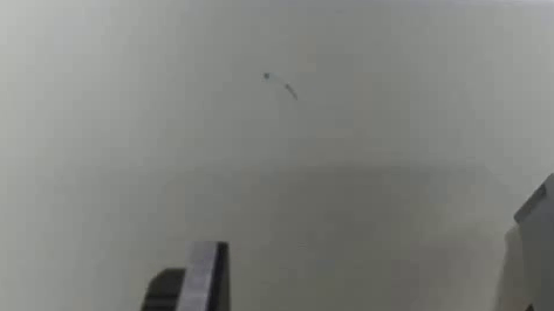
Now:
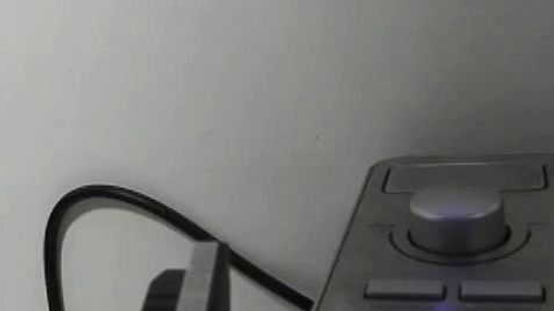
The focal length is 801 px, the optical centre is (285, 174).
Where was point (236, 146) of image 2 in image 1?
out of view
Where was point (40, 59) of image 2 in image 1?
out of view
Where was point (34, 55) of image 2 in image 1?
out of view
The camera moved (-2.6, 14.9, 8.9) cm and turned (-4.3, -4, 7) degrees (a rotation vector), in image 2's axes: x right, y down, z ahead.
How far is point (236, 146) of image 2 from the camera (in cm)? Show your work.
Same point in image 1: out of view, so can't triangulate
Depth by eye ≈ 36.8 cm
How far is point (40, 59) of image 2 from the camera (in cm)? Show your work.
Same point in image 1: out of view, so can't triangulate
Depth by eye ≈ 37.5 cm
